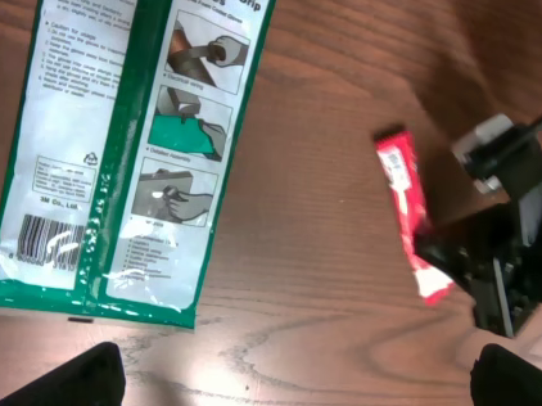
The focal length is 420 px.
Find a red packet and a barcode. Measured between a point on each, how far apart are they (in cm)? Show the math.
Red packet: pixel (396, 147), depth ≈ 33.8 cm
Barcode: pixel (50, 238), depth ≈ 26.5 cm
Gap across the image ≈ 24.8 cm
Depth gap = 33.8 - 26.5 = 7.3 cm
Distance = √(gap across the image² + depth gap²) = √(24.8² + 7.3²) = 25.9 cm
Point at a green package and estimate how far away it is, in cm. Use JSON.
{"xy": [144, 53], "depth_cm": 25.9}
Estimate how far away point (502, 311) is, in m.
0.264
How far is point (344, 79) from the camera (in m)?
0.317
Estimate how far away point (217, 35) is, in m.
0.271
